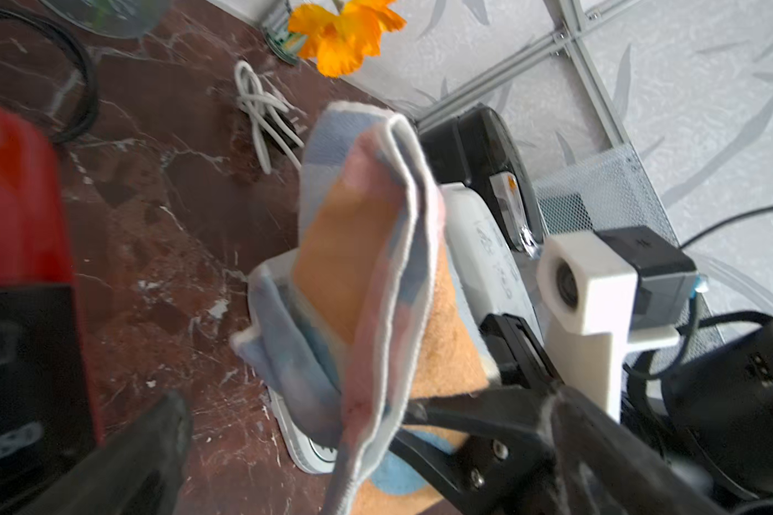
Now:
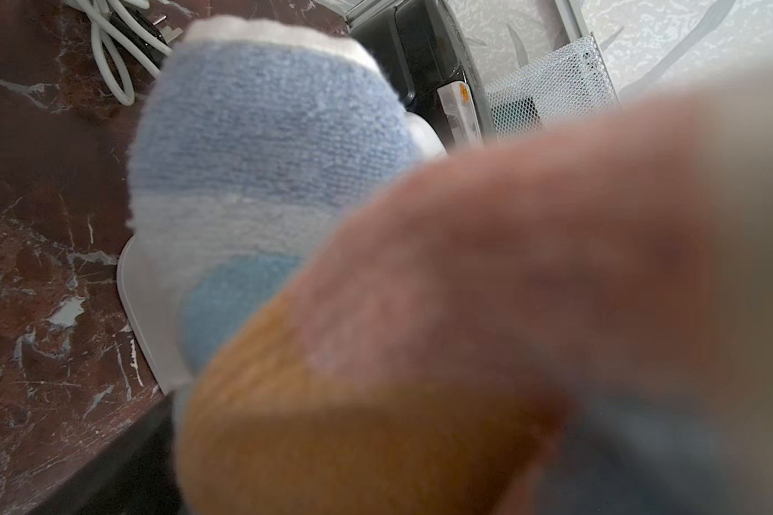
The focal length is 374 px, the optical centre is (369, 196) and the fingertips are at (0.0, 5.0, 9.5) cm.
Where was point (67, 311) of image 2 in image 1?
[218, 308]
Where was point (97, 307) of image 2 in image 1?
[234, 309]
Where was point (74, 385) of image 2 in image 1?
[216, 360]
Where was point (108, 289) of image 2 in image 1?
[242, 298]
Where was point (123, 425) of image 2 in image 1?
[240, 401]
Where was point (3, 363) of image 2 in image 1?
[183, 332]
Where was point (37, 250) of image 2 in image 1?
[207, 262]
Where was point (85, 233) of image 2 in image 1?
[233, 257]
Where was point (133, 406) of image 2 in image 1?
[247, 390]
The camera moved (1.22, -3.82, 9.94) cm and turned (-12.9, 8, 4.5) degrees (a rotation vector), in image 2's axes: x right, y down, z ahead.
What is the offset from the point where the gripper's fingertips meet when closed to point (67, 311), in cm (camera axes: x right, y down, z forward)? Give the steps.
Match in image 1: (218, 308)
Lens distortion: small
Without the rotation = (218, 308) rotated by (12.9, -8, -4.5) degrees = (168, 239)
Disparity in x = 168 - 67 = 101 px
Pixels from centre = 168 - 369 = -201 px
Depth = (focal length * move right - pixels from centre * move ahead) / disparity = (374 * 1.22 - (-201) * 9.94) / 101 = (456.28 - (-1997.94)) / 101 = 2454.22 / 101 = 24.3 cm
Right of the camera: about -19.7 cm
Down from the camera: about 7.1 cm
From the fingertips = (right, down, depth) - fingertips = (-19.7, 7.1, 24.3) - (0.0, 5.0, 9.5) = (-19.7, 2.1, 14.8) cm
Between the fingers? no
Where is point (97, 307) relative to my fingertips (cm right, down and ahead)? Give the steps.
Match in image 1: (234, 309)
Lens distortion: small
Without the rotation = (234, 309) rotated by (12.9, -8, -4.5) degrees = (186, 238)
Disparity in x = 186 - 97 = 89 px
Pixels from centre = 186 - 369 = -183 px
Depth = (focal length * move right - pixels from centre * move ahead) / disparity = (374 * 1.22 - (-183) * 9.94) / 89 = (456.28 - (-1819.02)) / 89 = 2275.3 / 89 = 25.6 cm
Right of the camera: about -18.7 cm
Down from the camera: about 7.2 cm
From the fingertips = (right, down, depth) - fingertips = (-18.7, 7.2, 25.6) - (0.0, 5.0, 9.5) = (-18.7, 2.2, 16.1) cm
Between the fingers? no
